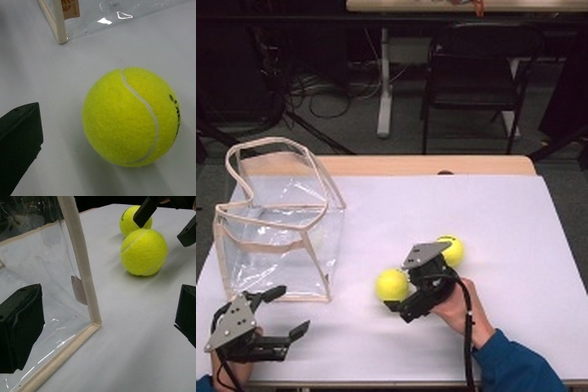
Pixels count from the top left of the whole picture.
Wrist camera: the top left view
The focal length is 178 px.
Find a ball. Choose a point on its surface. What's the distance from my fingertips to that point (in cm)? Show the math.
Where the fingertips would meet: at (126, 108), depth ≈ 11.2 cm
Ball: at (131, 117), depth ≈ 9.2 cm
Ahead = object depth - fingertip depth = 9.2 - 11.2 = -2.0 cm
Right of the fingertips ≈ 0.1 cm
Down from the fingertips ≈ 0.4 cm
Distance = √(ahead² + right² + down²) = √((-2.0)² + 0.1² + 0.4²) = 2.0 cm
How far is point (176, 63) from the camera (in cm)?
18.8
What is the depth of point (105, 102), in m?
0.099
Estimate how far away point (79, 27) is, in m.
0.220
